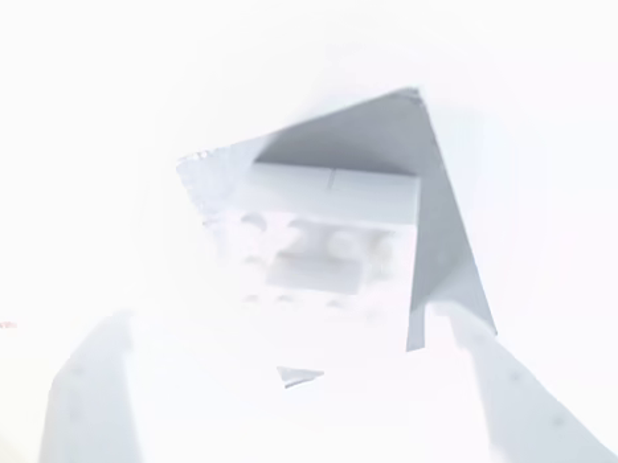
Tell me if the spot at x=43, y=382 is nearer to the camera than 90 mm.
no
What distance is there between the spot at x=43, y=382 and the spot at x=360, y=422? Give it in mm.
~88 mm
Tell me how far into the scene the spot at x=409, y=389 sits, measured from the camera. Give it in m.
~0.162 m
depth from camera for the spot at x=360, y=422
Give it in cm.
~16.9 cm
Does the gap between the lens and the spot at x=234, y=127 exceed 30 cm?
no
